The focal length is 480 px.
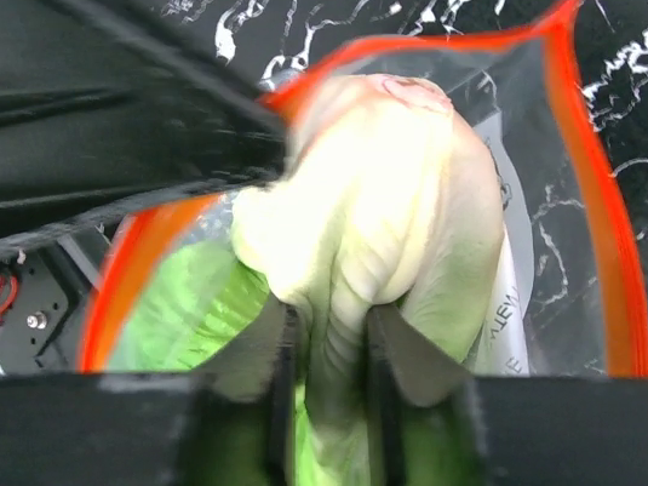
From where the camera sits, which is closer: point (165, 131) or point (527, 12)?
point (165, 131)

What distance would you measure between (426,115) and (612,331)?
174 millimetres

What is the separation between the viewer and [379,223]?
0.365ft

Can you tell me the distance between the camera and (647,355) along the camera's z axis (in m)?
0.218

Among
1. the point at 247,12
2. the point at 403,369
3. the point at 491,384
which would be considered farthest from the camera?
the point at 247,12

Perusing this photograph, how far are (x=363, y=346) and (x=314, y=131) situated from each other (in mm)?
54

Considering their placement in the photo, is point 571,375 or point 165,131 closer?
point 165,131

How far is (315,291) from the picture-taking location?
114 millimetres

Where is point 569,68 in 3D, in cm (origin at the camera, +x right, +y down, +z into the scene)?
(12.5, -8.9, 23.2)

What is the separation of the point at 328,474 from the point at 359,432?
0.57 inches

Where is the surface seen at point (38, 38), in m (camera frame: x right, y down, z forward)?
(-0.043, -0.031, 0.071)

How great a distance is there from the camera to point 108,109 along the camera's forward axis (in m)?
0.080

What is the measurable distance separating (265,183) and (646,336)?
0.210 metres

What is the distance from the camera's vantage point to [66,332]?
38.9cm

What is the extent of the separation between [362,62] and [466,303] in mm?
197

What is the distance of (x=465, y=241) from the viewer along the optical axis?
123 millimetres

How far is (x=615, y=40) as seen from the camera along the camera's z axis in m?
0.223

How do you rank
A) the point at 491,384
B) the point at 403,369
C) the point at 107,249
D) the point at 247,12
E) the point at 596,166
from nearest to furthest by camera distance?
the point at 491,384 → the point at 403,369 → the point at 596,166 → the point at 247,12 → the point at 107,249

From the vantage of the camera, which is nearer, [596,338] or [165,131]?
[165,131]

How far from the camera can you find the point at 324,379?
120 millimetres

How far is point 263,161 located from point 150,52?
0.029 metres

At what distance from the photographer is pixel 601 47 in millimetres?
226

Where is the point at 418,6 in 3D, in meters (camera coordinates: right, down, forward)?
(0.054, -0.136, 0.266)
